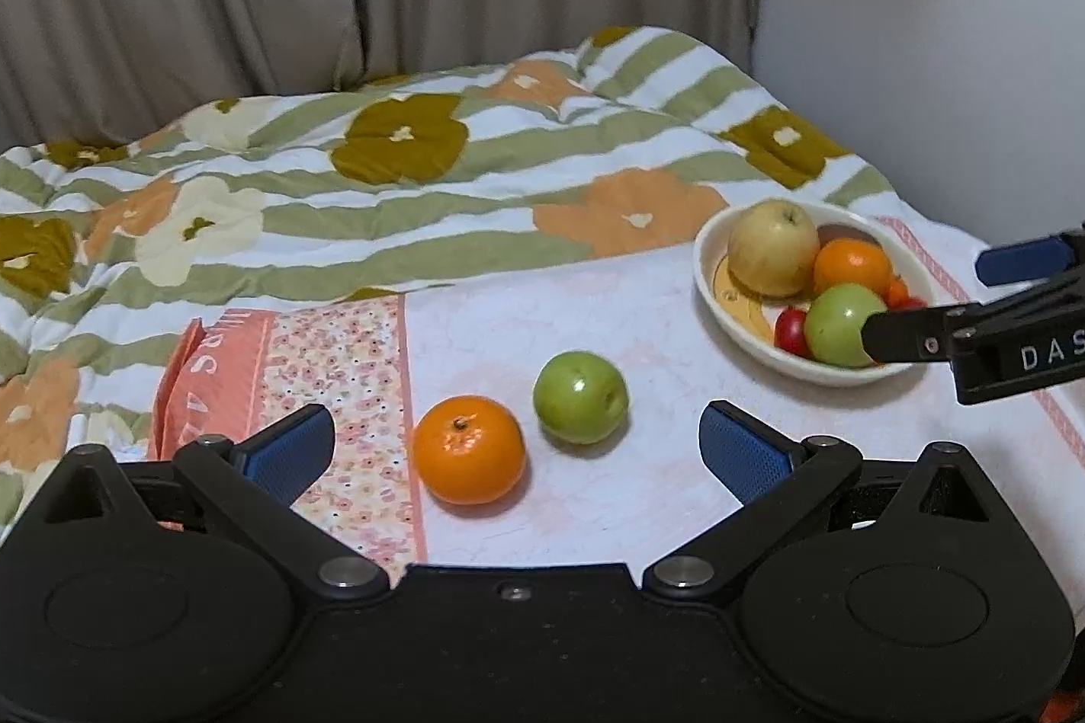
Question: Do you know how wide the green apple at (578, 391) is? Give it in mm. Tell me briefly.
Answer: 54 mm, roughly.

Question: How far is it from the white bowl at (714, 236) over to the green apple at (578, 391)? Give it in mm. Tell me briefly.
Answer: About 193 mm apart.

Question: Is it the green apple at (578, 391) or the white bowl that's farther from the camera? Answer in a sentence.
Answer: The farther one is the white bowl.

